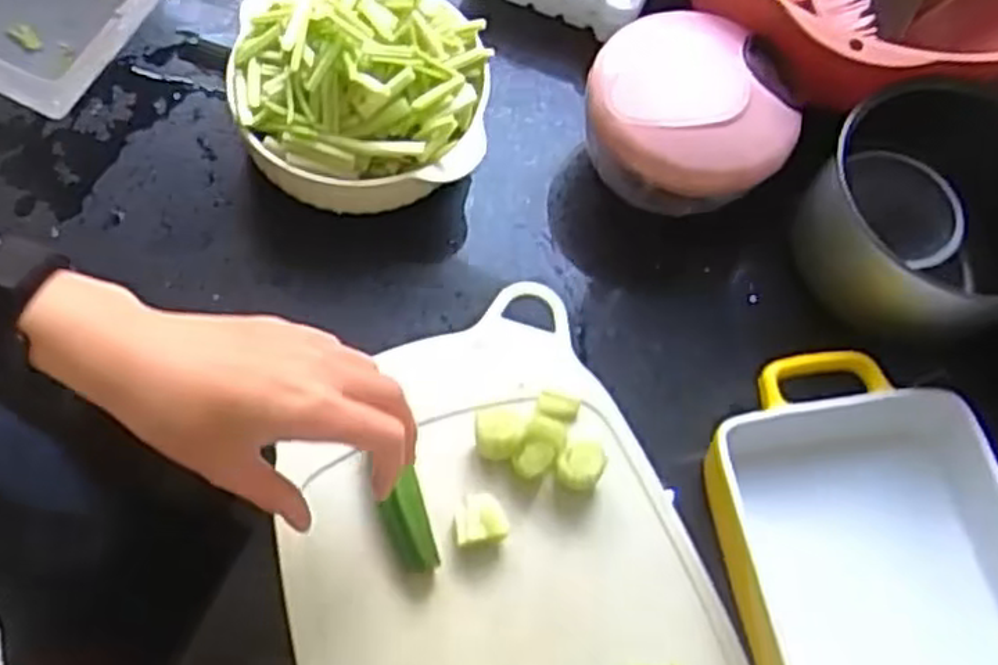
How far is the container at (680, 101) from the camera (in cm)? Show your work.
Endpoints: (584, 116), (802, 116)
Real span ≈ 13.5 cm
Apparent span = 802 − 584 = 218 px
Focal length ≈ 900 px
Distance = focal length × real span / apparent span = 900 × 13.5 / 218 = 55.7 cm
